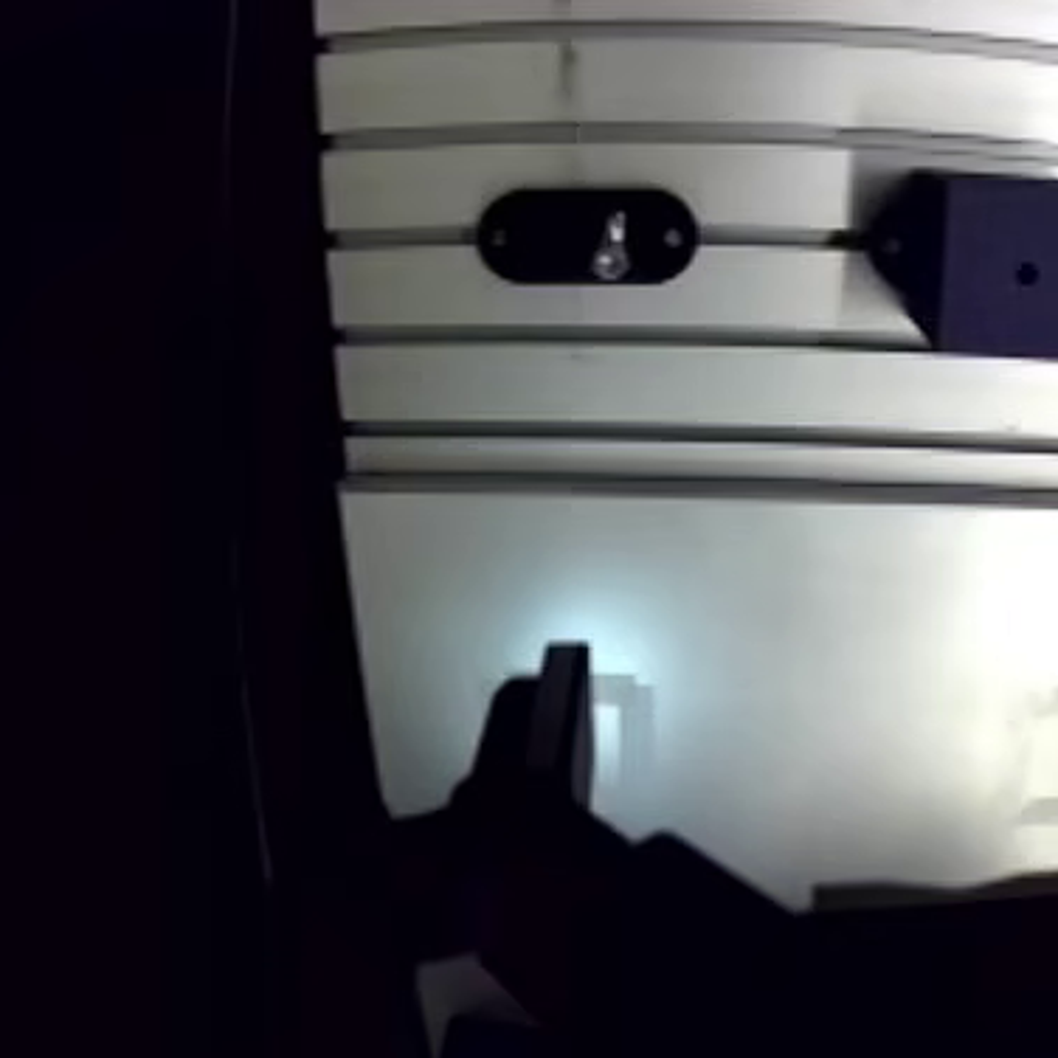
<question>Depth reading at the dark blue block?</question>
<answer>431 mm</answer>
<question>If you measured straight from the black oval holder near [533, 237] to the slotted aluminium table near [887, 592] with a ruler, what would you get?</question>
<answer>256 mm</answer>
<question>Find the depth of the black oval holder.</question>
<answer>489 mm</answer>
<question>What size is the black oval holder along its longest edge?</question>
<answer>105 mm</answer>
